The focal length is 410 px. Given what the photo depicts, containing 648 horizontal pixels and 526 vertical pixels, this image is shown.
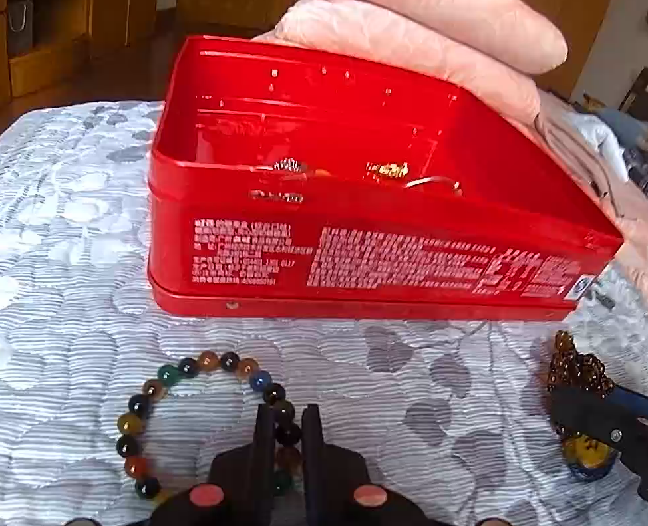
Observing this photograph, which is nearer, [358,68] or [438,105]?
[358,68]

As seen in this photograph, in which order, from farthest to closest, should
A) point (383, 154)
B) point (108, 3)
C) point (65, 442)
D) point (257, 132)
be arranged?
point (108, 3)
point (383, 154)
point (257, 132)
point (65, 442)

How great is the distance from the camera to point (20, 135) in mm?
243

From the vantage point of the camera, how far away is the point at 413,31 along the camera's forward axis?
78.8 cm

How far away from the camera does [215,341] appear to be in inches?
6.11

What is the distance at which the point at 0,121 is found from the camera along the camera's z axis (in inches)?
45.24

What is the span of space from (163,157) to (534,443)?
18.9 cm

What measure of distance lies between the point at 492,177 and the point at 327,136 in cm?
14.2

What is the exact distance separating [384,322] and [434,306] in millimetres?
25

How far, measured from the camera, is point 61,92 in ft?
4.738

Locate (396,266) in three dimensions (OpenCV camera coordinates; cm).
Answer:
(2.9, 0.1, 16.5)

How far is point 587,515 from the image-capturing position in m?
0.131

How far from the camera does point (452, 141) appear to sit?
36.8 cm

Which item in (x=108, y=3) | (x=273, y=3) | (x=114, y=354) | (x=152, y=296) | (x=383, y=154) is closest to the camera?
(x=114, y=354)

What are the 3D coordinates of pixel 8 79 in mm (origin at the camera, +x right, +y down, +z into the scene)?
(-1256, -828, 1197)

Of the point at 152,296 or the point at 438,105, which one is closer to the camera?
the point at 152,296

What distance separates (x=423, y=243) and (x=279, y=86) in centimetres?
22.8

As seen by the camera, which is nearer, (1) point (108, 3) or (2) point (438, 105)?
(2) point (438, 105)

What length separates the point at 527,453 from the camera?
15.1 centimetres

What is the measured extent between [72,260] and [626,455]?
261mm

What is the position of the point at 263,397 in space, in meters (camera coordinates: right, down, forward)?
(-0.021, 0.048, 0.139)

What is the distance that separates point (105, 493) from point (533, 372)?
0.202 metres

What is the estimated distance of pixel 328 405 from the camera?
0.483 ft
